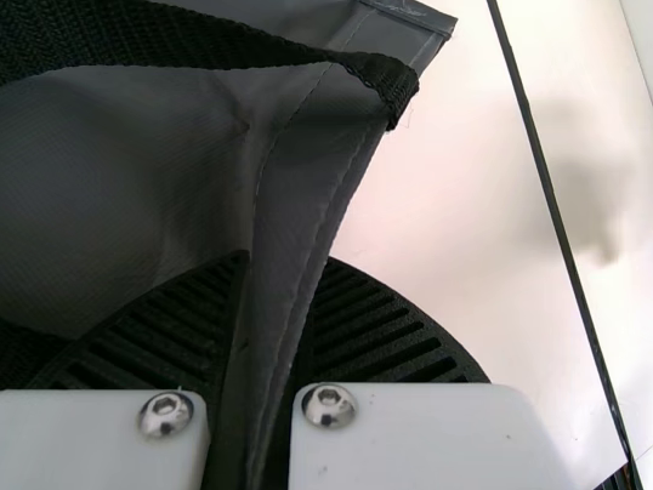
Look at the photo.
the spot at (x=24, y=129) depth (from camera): 8.3 inches
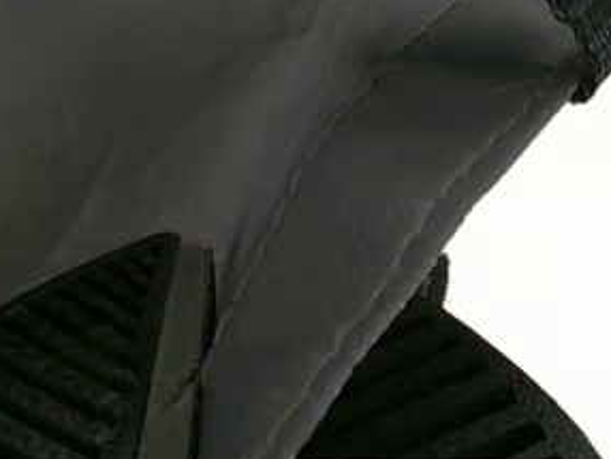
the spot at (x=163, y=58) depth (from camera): 9.1 inches
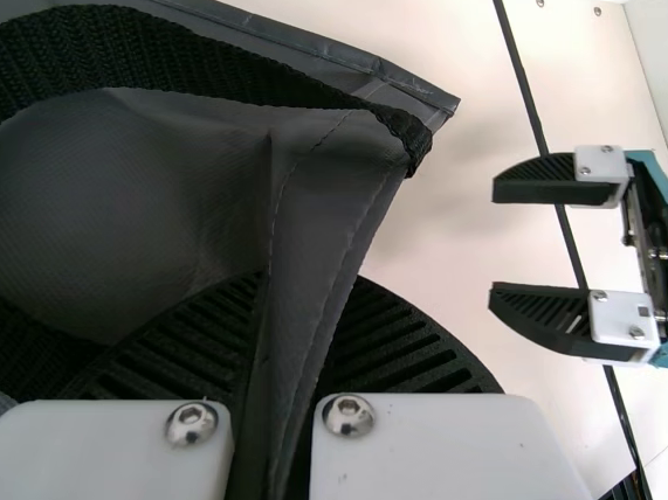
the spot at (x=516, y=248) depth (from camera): 19.3 inches
